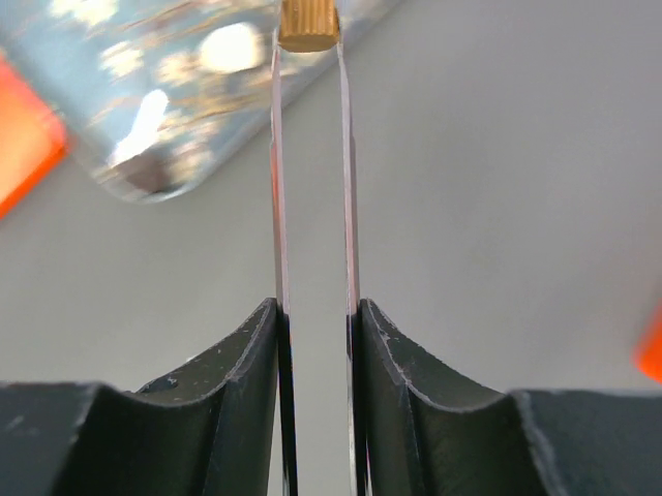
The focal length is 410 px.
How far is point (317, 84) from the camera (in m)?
0.31
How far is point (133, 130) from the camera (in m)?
0.31
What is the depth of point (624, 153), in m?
0.32
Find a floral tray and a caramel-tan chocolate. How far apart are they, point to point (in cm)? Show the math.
Floral tray: pixel (125, 115), depth: about 31.3 cm
Caramel-tan chocolate: pixel (308, 25), depth: about 13.1 cm
Difference across the image: about 15.6 cm
Depth difference = 31.3 - 13.1 = 18.2 cm
Distance = sqrt(difference across the image^2 + depth difference^2) = sqrt(15.6^2 + 18.2^2) = 24.0 cm
